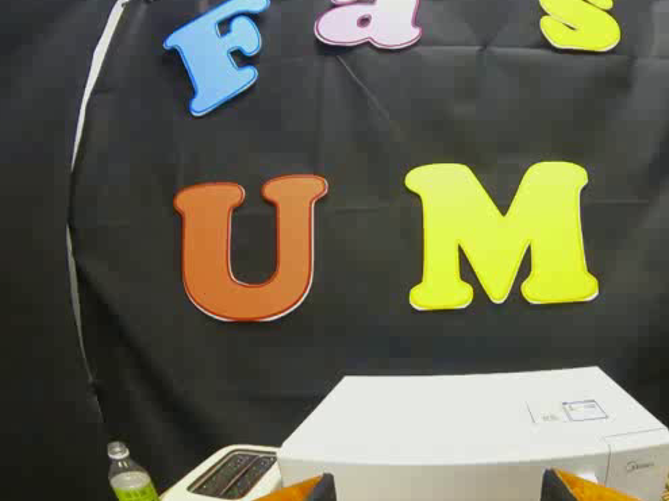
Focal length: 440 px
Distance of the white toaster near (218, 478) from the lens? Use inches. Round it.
18

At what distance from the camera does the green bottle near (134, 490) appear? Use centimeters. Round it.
44

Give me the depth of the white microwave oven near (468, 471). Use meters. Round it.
0.33

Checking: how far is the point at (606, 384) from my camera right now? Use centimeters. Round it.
44

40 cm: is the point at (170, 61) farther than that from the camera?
yes

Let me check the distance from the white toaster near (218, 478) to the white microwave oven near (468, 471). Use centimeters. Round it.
31

